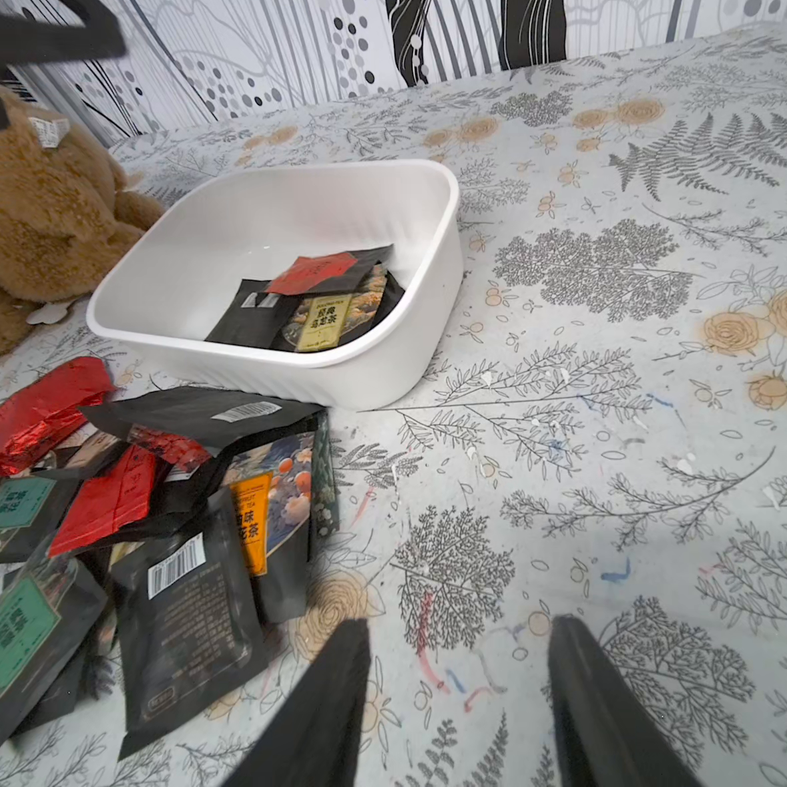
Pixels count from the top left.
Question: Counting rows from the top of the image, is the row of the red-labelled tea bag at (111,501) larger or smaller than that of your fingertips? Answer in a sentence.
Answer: The row number is smaller for the red-labelled tea bag at (111,501).

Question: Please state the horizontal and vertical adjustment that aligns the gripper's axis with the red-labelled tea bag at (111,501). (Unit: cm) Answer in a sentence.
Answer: Shift 18.8 cm left and 7.1 cm down.

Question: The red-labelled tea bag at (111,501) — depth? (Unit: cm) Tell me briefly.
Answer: 24.0 cm, roughly.

